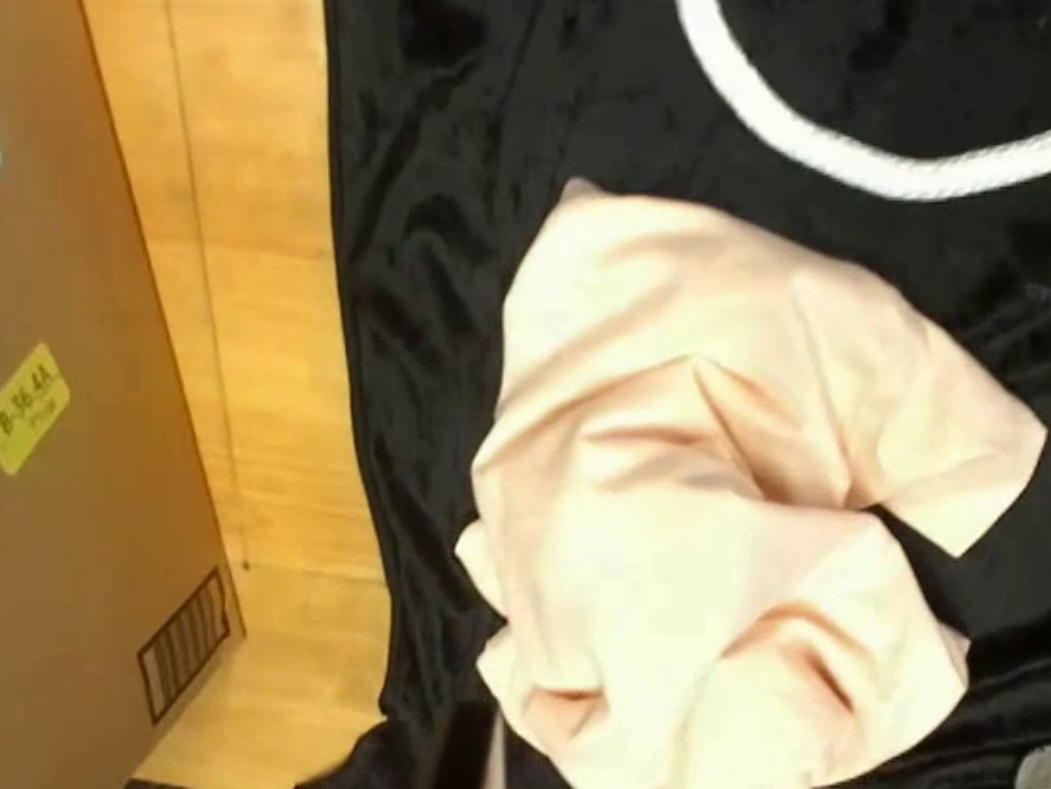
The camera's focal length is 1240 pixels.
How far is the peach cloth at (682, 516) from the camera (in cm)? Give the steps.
Actual span ≈ 18.0 cm
Endpoints: (479, 451), (920, 592)
Span in pixels = √((920 - 479)² + (592 - 451)²) = 463 px
Distance from the camera = focal length × actual span / span in pixels = 1240 × 18.0 / 463 = 48.2 cm
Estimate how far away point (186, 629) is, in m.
0.549
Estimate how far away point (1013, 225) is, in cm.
44.4
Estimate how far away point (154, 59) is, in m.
0.476
